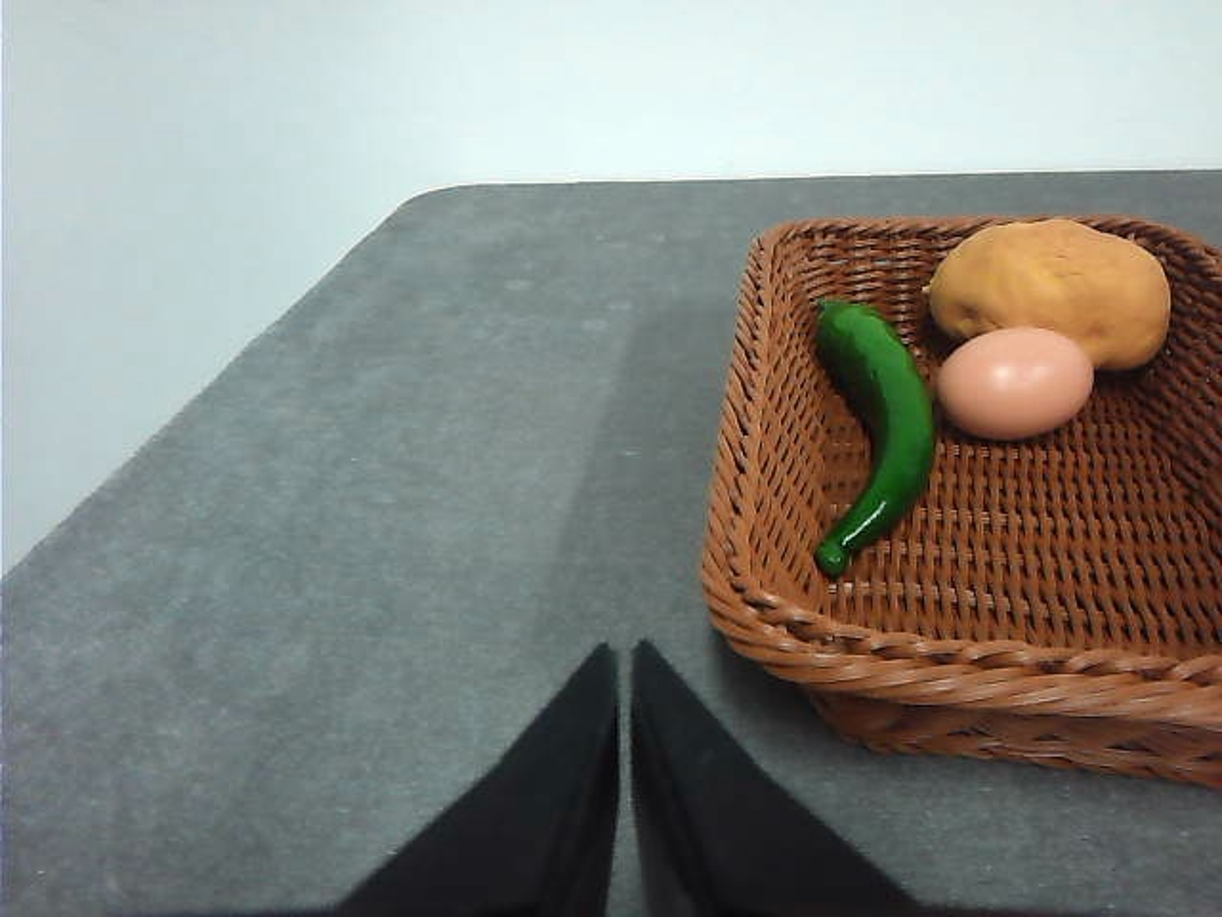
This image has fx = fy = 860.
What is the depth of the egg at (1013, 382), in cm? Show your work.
Actual size ~ 5.7 cm
Edge pixels: (943, 406), (1089, 357)
Size in the image = sqrt((1089 - 943)**2 + (406 - 357)**2) = 154 px
Depth = focal length * actual size / size in the image = 860 * 5.7 / 154 = 31.8 cm
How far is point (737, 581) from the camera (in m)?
0.22
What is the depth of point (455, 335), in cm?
49.0
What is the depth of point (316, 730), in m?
0.26
